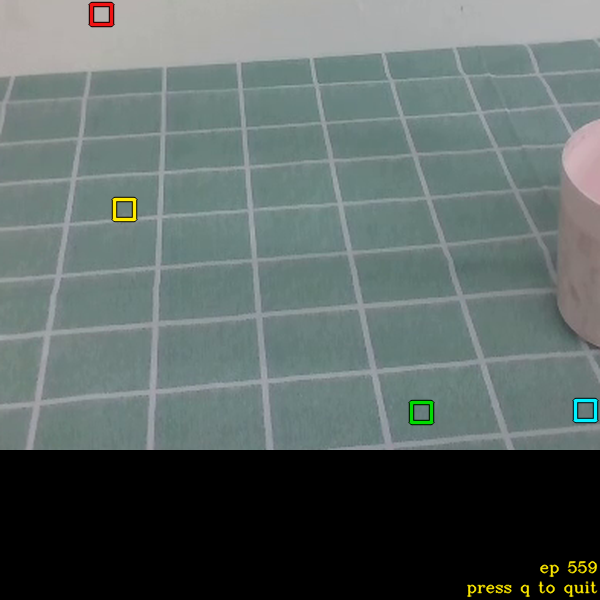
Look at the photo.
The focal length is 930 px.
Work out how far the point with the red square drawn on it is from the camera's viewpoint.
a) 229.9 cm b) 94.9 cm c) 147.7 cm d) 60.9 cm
d) 60.9 cm
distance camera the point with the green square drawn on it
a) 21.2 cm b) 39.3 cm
b) 39.3 cm
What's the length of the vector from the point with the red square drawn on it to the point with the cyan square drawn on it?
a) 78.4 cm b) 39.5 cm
b) 39.5 cm
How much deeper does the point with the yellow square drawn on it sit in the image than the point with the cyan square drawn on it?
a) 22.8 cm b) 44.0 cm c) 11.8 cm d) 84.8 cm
c) 11.8 cm
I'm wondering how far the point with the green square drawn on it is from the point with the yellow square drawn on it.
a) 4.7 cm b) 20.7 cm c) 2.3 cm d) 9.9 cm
b) 20.7 cm
